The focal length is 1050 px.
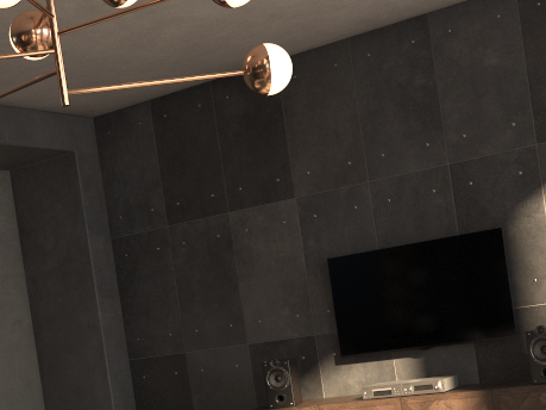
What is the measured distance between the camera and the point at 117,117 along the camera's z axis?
871cm

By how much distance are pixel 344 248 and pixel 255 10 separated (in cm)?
190

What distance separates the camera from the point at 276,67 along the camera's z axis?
4035mm

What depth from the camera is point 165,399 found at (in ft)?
27.6

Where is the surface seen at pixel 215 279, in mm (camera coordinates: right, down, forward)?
(-442, 576, 8210)

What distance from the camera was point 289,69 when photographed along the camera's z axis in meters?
4.08

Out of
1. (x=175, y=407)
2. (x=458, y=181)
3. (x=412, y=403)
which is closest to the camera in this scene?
(x=412, y=403)

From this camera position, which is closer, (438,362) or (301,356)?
(438,362)

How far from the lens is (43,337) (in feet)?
28.5

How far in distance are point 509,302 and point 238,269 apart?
2116 millimetres

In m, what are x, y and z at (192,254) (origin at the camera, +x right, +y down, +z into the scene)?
(-0.64, 0.39, 8.33)

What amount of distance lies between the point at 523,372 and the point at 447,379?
1.78 ft

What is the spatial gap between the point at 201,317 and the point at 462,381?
2146mm

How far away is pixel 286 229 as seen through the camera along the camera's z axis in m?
7.92

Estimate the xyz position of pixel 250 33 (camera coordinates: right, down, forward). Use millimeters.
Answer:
(-159, -1109, 7183)

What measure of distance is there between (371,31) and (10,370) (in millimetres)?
3857

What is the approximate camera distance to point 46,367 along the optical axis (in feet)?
28.4

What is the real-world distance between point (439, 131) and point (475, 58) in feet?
1.67

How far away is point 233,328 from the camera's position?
812 centimetres

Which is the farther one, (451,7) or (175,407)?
(175,407)

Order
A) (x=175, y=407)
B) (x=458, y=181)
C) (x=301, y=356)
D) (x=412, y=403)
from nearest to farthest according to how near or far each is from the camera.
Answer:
(x=412, y=403) < (x=458, y=181) < (x=301, y=356) < (x=175, y=407)

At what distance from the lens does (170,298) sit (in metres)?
8.41

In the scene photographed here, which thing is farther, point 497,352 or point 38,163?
point 38,163
